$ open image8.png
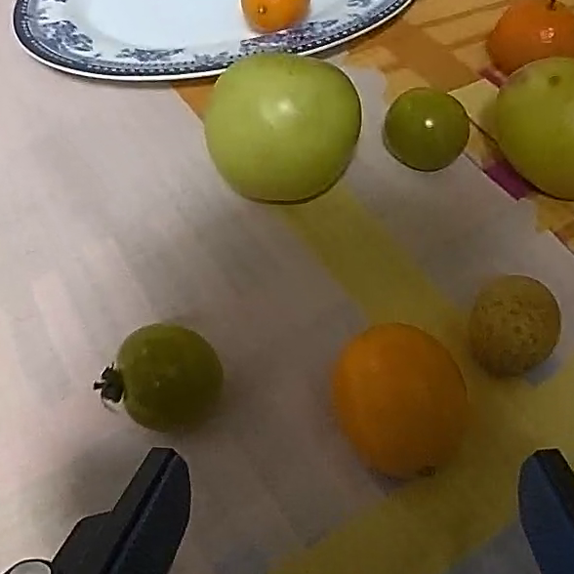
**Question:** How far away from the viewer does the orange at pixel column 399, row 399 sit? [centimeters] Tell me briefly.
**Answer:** Approximately 13.6 centimeters.

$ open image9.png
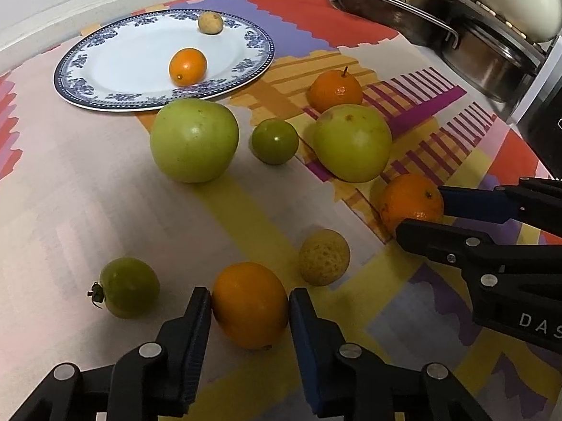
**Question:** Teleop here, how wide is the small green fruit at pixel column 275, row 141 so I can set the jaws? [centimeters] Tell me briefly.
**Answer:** Roughly 3.0 centimeters.

